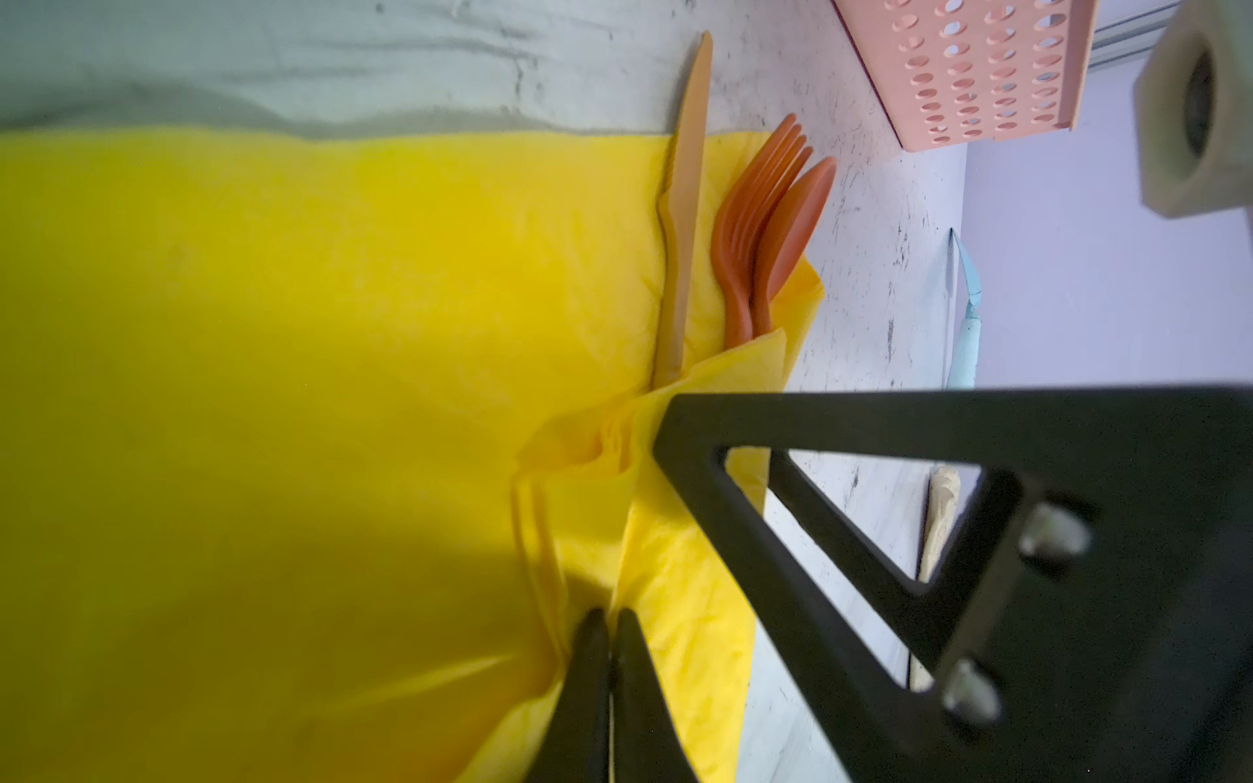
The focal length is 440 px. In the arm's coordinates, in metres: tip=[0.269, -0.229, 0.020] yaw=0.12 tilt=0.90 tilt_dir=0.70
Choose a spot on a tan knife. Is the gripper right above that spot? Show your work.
Tan knife: at (680, 191)
Where the gripper would land: (611, 640)
Offset right in the image ≈ 0.025 m
Offset up in the image ≈ 0.096 m
Image right, in the arm's axes = (cos(yaw), sin(yaw)) = (cos(0.12), sin(0.12)) = (0.993, 0.120)
Image up, in the arm's axes = (-sin(yaw), cos(yaw)) = (-0.120, 0.993)
Move = offset right × image right + offset up × image up = 0.025 × (0.993, 0.120) + 0.096 × (-0.120, 0.993) = (0.013, 0.098) m
New position = tip + move = (0.269, -0.229) + (0.013, 0.098) = (0.282, -0.131) m
Length of the move = √(0.013² + 0.098²) = 0.099 m
Lined up (within 0.02 m)? 0.099 ≥ 0.02, so no
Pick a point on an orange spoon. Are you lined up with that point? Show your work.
Orange spoon: at (793, 221)
Where the gripper would land: (611, 640)
Offset right in the image ≈ 0.068 m
Offset up in the image ≈ 0.097 m
Image right, in the arm's axes = (cos(yaw), sin(yaw)) = (cos(0.12), sin(0.12)) = (0.993, 0.120)
Image up, in the arm's axes = (-sin(yaw), cos(yaw)) = (-0.120, 0.993)
Move = offset right × image right + offset up × image up = 0.068 × (0.993, 0.120) + 0.097 × (-0.120, 0.993) = (0.056, 0.104) m
New position = tip + move = (0.269, -0.229) + (0.056, 0.104) = (0.325, -0.125) m
Length of the move = √(0.056² + 0.104²) = 0.118 m
Lined up (within 0.02 m)? 0.118 ≥ 0.02, so no
